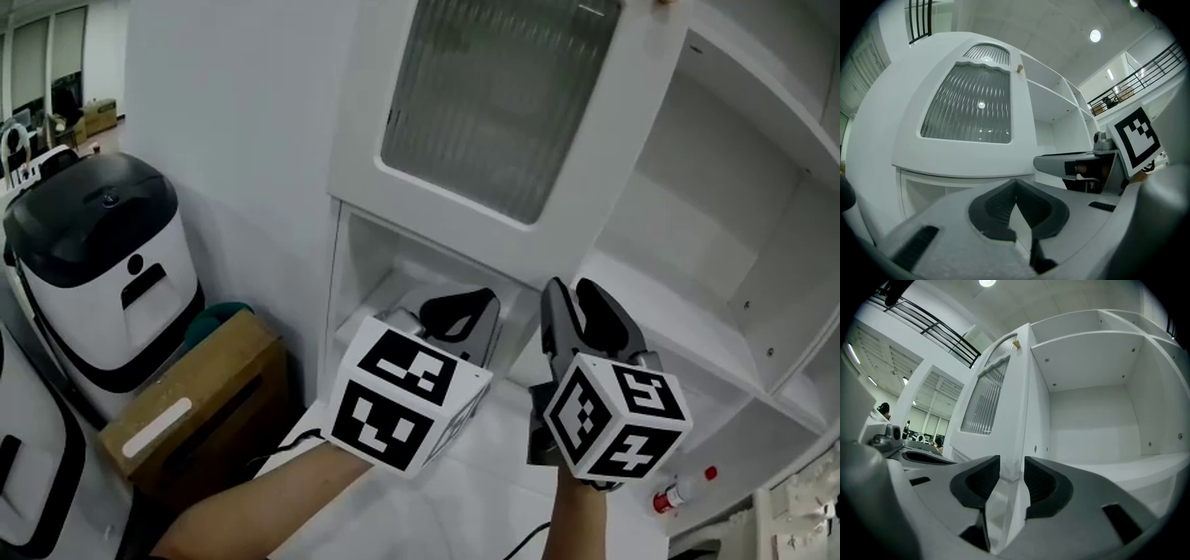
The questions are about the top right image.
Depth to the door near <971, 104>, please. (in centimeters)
Roughly 15.9 cm.
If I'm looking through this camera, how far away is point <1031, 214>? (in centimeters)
7.3 cm, roughly.
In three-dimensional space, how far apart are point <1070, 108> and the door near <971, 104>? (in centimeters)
Somewhere around 52.9 cm.
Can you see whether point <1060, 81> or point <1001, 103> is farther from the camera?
Farther: point <1060, 81>
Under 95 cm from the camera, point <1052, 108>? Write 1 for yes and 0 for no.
1
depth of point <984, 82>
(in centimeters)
Depth: 18.7 cm.
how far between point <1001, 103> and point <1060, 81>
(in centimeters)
I'd say 64.4 cm.
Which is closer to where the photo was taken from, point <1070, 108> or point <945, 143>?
That would be point <945, 143>.
